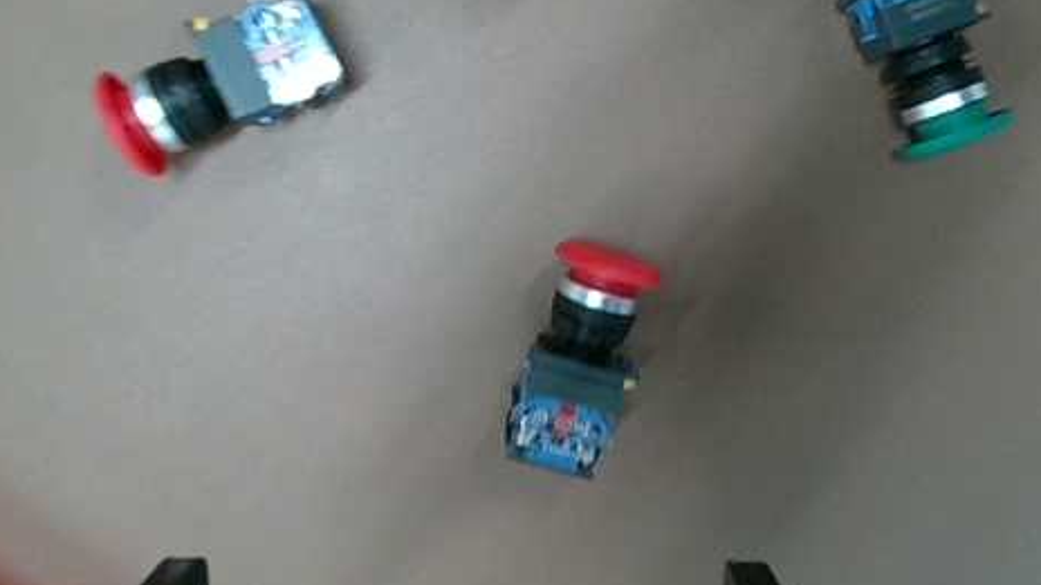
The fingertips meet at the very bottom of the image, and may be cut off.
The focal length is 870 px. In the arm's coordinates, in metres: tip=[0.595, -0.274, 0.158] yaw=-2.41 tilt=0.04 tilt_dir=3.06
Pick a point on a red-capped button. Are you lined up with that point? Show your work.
Red-capped button: at (609, 270)
Going straight down, the gripper lands at: (483, 369)
Offset right in the image ≈ 0.043 m
Offset up in the image ≈ 0.041 m
Image right, in the arm's axes = (cos(yaw), sin(yaw)) = (cos(-2.41), sin(-2.41)) = (-0.744, -0.668)
Image up, in the arm's axes = (-sin(yaw), cos(yaw)) = (0.668, -0.744)
Move = offset right × image right + offset up × image up = 0.043 × (-0.744, -0.668) + 0.041 × (0.668, -0.744) = (-0.005, -0.059) m
Target = tip + move = (0.595, -0.274) + (-0.005, -0.059) = (0.590, -0.333) m
Distance to move = √((-0.005)² + (-0.059)²) = 0.059 m
Lined up (within 0.02 m)? 0.059 ≥ 0.02, so no
